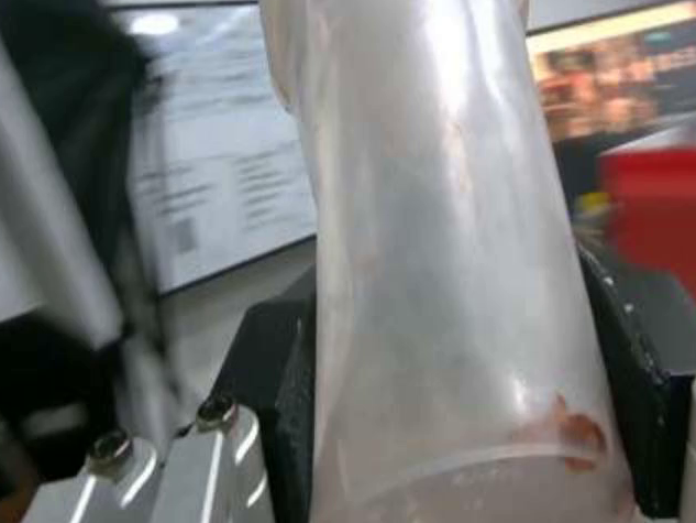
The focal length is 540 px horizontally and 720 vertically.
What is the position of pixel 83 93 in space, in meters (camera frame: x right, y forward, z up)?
(-0.488, 1.038, 0.236)

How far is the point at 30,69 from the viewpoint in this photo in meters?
0.954

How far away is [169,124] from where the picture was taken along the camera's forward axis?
225.8 centimetres

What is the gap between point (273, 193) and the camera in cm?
258.3

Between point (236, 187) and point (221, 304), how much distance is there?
50.2cm

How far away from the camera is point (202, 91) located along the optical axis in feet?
7.731

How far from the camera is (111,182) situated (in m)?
1.099

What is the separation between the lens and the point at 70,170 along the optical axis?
100.9 cm

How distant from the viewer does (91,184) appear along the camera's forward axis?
104.7cm

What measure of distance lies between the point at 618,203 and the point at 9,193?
89.2 cm

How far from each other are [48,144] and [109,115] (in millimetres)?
130

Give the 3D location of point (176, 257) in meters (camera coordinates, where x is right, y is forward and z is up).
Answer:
(-0.702, 2.301, 0.016)

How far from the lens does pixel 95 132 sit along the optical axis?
41.40 inches

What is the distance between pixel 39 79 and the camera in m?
0.969

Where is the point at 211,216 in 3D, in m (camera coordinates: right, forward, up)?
(-0.582, 2.388, 0.149)
